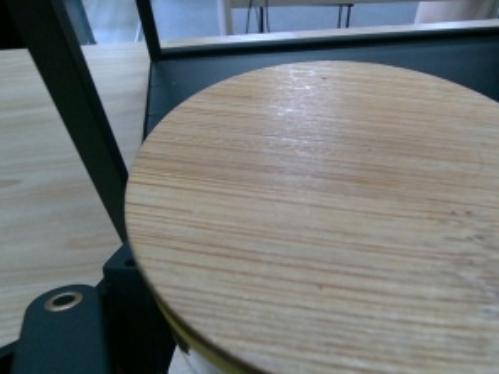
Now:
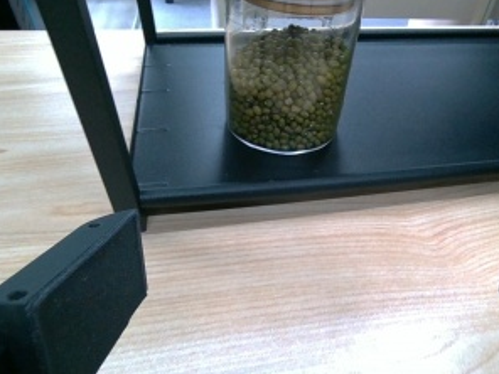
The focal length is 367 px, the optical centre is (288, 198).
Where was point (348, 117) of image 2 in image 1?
hidden
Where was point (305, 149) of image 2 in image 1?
hidden
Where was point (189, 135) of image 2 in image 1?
hidden
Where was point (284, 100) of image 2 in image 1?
hidden
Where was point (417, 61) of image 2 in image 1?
[423, 67]
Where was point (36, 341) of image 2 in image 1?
on the gripper
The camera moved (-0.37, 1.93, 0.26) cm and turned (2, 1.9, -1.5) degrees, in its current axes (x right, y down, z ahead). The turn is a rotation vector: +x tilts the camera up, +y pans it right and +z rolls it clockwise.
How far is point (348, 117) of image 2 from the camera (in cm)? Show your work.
Match in image 1: hidden, so can't triangulate
Depth by eye: about 22.5 cm
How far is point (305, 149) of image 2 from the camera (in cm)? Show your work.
Match in image 1: hidden, so can't triangulate
Depth by eye: about 19.4 cm
